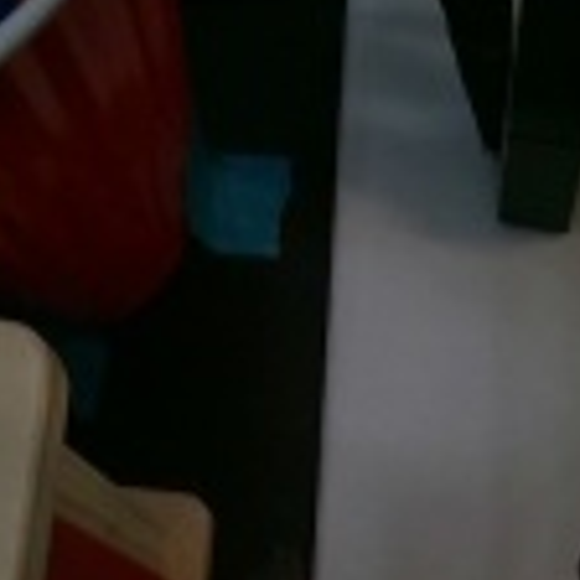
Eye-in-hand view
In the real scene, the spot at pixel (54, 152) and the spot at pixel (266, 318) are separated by 8.1 centimetres, point to point.
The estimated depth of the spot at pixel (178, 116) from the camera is 19.6 centimetres.
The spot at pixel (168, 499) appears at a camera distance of 20.7 centimetres.
